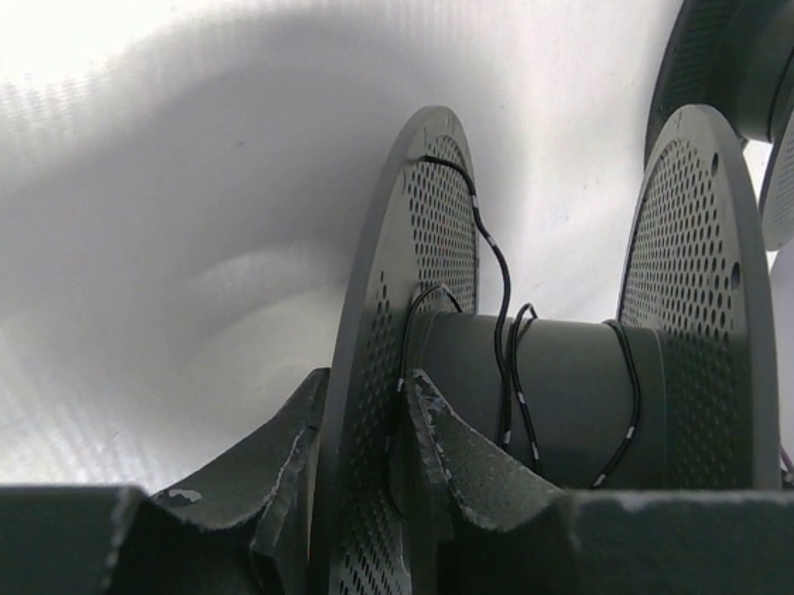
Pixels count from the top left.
Query: The perforated flange at pixel x=417, y=249 is on the left or the right of the end effector?
Result: Right
Query: How far in front of the end effector tip, along its axis, is the perforated flange at pixel x=417, y=249? A rough figure will do.
Result: 4 cm
